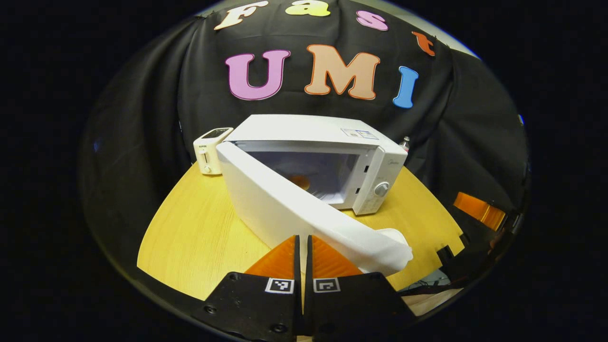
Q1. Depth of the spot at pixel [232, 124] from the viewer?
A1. That's 68.5 cm.

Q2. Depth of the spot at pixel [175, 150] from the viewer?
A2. That's 59.8 cm.

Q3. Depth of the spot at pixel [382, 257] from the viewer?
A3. That's 10.3 cm.

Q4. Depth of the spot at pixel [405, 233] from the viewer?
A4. That's 33.0 cm.

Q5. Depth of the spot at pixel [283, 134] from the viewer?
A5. That's 29.5 cm.

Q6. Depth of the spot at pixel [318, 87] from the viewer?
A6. That's 56.4 cm.

